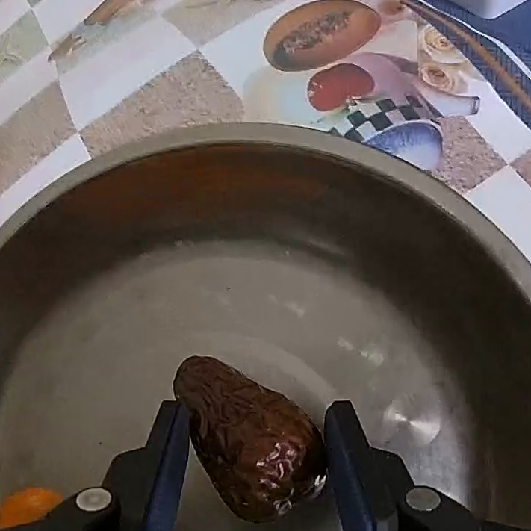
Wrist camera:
the dark brown fruit @ (260,449) compared to the steel bowl @ (310,260), nearer: The dark brown fruit
required jaw opening for the dark brown fruit @ (260,449): 3cm
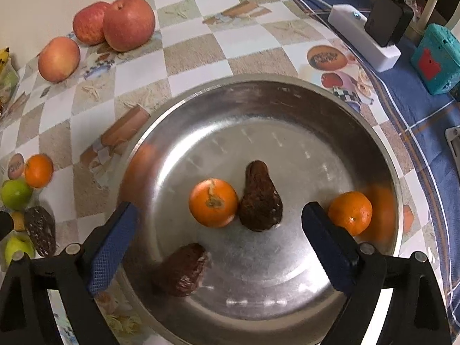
the dark brown fruit @ (39,222) compared to the small round orange citrus @ (39,168), nearer: The dark brown fruit
required jaw opening for the wrinkled dark fruit @ (261,203): 3cm
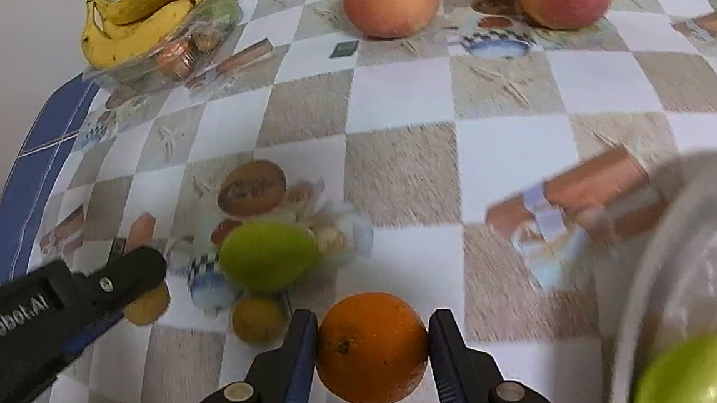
the green fruit @ (261,256) compared to the orange @ (372,352), nearer: The orange
required jaw opening for the green fruit @ (261,256): 4cm
